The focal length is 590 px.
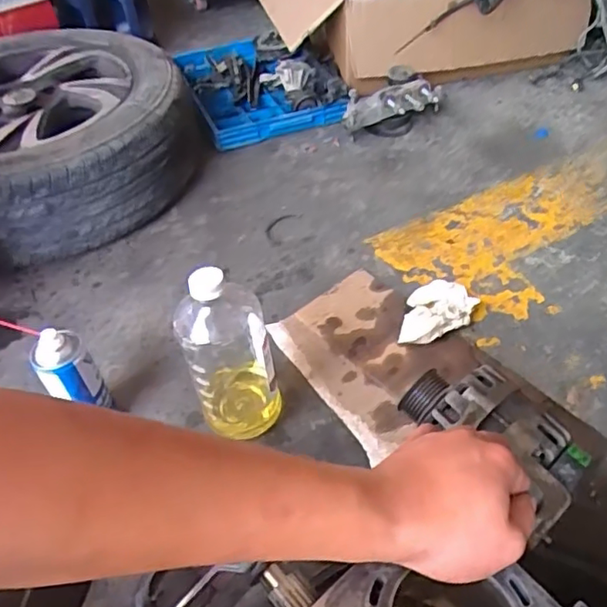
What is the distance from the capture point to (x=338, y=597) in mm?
318

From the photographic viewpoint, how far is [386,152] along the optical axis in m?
1.341

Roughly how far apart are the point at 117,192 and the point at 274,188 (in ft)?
1.086

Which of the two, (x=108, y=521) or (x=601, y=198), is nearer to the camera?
(x=108, y=521)

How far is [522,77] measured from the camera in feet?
4.834

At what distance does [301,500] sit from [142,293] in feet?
2.790

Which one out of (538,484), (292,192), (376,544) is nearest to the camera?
(376,544)

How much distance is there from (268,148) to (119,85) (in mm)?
342

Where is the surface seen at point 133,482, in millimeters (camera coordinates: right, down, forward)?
(-68, 72, 241)

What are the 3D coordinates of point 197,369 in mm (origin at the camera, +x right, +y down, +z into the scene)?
(-134, 84, 764)

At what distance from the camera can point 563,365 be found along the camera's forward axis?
889mm

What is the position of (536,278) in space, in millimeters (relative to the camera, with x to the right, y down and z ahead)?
(417, -46, 1031)

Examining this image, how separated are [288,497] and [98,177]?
908 millimetres

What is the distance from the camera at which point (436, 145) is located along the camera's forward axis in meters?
1.345

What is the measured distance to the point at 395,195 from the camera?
1.197 m

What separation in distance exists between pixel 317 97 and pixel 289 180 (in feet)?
0.802

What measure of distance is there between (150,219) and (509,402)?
87.1 cm

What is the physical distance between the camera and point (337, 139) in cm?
137.1

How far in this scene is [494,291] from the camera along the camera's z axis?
3.361 ft

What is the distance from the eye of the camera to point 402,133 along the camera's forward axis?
1370mm

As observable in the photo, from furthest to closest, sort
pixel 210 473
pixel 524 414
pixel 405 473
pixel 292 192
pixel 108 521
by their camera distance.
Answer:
pixel 292 192 → pixel 524 414 → pixel 405 473 → pixel 210 473 → pixel 108 521

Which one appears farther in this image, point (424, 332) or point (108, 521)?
point (424, 332)

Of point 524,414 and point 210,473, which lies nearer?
point 210,473
